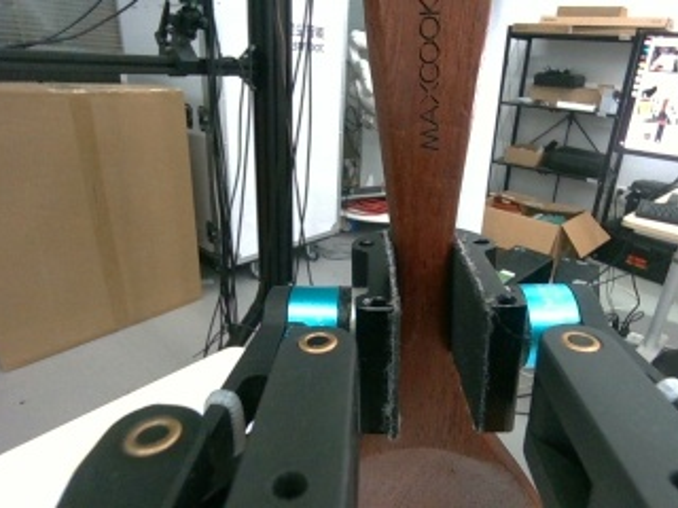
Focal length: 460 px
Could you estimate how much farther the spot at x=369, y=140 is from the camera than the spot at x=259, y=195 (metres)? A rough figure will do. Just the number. 1.6
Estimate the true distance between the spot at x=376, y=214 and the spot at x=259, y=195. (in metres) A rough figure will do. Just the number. 1.6
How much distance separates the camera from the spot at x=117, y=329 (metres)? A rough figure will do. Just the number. 1.8
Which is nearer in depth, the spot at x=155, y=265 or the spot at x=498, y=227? spot at x=155, y=265
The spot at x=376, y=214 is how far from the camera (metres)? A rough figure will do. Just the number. 2.8
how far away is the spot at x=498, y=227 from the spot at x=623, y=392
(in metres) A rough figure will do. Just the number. 2.5
